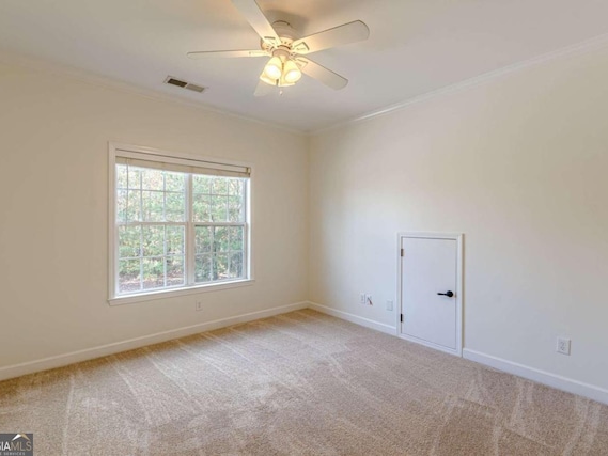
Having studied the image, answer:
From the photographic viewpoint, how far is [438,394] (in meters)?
2.58

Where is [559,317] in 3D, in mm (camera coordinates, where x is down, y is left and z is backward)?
(755, -2151, -2692)

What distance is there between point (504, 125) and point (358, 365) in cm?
266

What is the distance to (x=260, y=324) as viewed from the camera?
433 centimetres

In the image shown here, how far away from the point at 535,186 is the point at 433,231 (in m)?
1.04

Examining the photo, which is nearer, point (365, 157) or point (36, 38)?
point (36, 38)

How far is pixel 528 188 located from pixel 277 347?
2.92 meters

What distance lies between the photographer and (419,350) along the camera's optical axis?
3.47 meters

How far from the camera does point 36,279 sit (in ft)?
9.69

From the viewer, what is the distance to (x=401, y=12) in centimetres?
218

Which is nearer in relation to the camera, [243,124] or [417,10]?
[417,10]

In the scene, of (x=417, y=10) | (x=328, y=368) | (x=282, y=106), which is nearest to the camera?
(x=417, y=10)

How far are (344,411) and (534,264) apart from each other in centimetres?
208

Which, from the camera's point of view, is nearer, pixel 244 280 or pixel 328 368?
pixel 328 368

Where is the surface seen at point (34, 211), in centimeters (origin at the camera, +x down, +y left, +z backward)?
(-15, 243, -293)

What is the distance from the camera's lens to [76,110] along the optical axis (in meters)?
3.13

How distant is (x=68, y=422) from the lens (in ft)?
7.29

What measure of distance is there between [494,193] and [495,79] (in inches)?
42.5

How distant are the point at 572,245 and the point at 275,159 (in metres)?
3.55

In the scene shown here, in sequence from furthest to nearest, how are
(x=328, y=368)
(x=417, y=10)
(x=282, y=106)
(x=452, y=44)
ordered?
(x=282, y=106) > (x=328, y=368) > (x=452, y=44) > (x=417, y=10)

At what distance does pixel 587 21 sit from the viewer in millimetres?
2266

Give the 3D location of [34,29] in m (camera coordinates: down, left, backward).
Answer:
(-1.50, 2.03, -2.44)

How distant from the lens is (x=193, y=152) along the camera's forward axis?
12.8ft
